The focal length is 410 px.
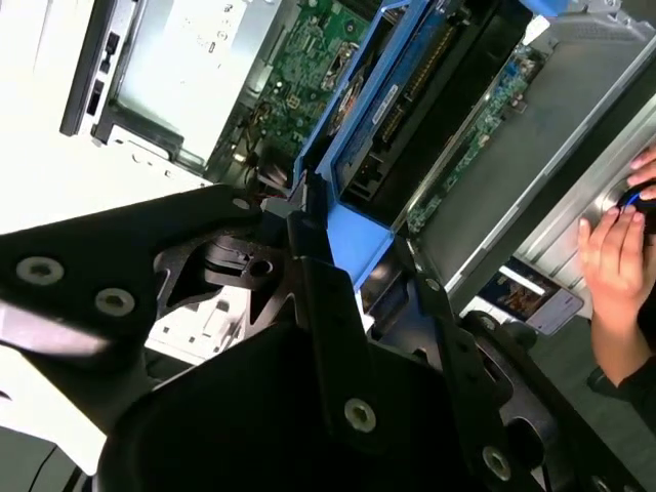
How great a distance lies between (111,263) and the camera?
71 mm

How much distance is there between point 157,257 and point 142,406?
31 mm

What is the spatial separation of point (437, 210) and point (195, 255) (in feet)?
1.411

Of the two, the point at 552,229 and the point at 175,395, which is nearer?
the point at 175,395

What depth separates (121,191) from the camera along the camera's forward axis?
49.2 cm

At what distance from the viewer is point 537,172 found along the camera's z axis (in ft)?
1.081

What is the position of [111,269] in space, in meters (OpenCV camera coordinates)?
(-0.038, 0.004, 0.071)

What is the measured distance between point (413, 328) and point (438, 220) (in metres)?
0.383

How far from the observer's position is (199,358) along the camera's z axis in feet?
2.040

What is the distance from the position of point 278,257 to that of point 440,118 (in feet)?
0.247

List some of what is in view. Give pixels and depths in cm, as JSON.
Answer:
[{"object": "disk", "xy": [410, 114], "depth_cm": 13.9}]

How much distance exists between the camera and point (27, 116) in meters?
0.447

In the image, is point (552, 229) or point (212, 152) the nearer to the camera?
point (212, 152)

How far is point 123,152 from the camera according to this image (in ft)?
0.976

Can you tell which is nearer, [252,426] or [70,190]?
[252,426]

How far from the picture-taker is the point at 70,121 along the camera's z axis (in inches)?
11.31

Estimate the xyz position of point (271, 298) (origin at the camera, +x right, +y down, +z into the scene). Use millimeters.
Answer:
(-14, 14, 104)

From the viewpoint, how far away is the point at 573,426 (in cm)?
9.3
